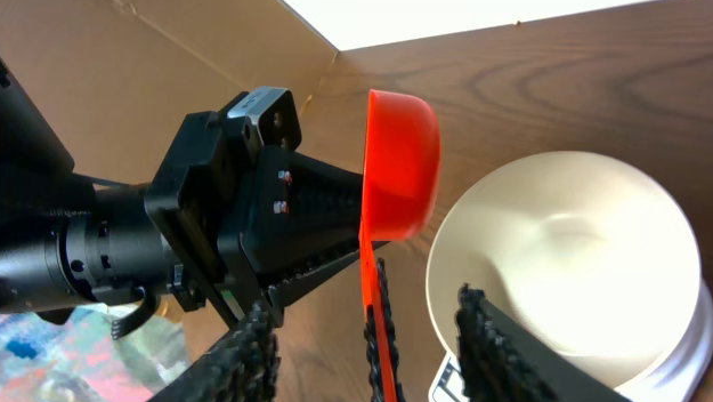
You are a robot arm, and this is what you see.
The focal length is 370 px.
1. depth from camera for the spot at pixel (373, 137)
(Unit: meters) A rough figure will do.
Approx. 0.13 meters
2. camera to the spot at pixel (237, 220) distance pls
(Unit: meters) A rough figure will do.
Approx. 0.15 meters
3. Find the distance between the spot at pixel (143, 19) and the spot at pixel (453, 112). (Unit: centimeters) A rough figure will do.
Approx. 66 centimeters
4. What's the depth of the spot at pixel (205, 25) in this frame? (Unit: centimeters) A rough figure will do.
Approx. 80 centimeters
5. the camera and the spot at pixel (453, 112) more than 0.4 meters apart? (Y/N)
Y
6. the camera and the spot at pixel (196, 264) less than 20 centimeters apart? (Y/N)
Y
